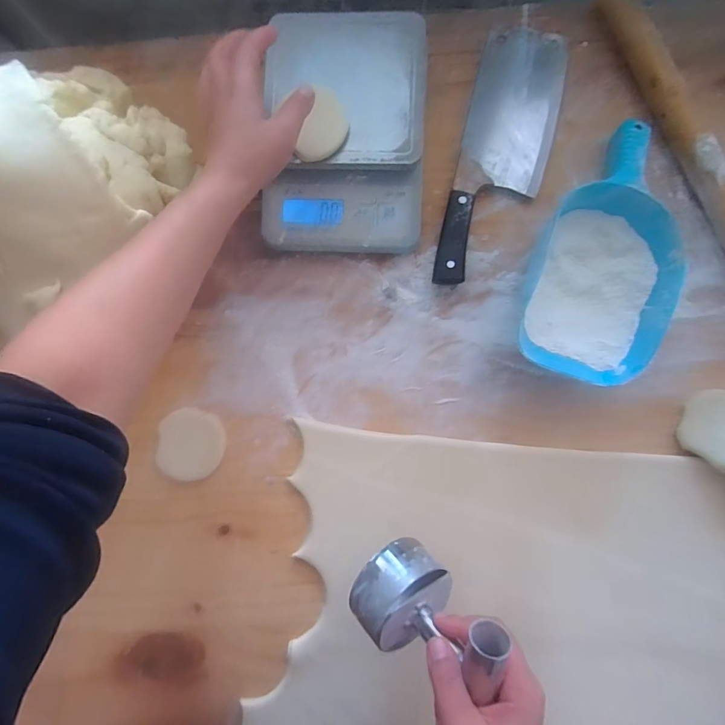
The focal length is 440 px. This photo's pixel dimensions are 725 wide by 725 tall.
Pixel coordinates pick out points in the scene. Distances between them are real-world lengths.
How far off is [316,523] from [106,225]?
319mm

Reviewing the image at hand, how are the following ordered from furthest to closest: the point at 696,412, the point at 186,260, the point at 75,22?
the point at 75,22, the point at 696,412, the point at 186,260

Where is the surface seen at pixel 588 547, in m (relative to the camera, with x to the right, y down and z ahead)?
(0.235, 0.192, 0.454)

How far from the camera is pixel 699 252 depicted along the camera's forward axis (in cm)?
43.6

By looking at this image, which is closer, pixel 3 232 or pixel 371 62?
pixel 3 232

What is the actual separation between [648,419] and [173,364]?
47.6 cm

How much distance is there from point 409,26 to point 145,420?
46.5cm

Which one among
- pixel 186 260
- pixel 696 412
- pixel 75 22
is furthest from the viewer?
pixel 75 22

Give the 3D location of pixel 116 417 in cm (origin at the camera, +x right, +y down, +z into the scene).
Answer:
(-15.2, 3.4, 27.0)

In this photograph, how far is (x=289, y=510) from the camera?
0.43m

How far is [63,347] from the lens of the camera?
24.6 centimetres

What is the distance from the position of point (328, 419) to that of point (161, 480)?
17.8 centimetres

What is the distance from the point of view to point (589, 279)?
0.42 metres

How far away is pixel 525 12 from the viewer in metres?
0.47

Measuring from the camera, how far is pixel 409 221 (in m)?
0.43

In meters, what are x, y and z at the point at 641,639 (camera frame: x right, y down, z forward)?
(0.288, 0.286, 0.451)

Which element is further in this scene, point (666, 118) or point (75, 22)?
point (75, 22)

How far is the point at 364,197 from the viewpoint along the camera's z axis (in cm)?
43.4

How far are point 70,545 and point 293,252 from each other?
32.3 cm

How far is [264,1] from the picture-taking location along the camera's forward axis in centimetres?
57.1

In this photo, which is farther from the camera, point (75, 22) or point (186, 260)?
point (75, 22)

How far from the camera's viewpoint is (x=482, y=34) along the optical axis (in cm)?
47.3

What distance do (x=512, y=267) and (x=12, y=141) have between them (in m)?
0.42
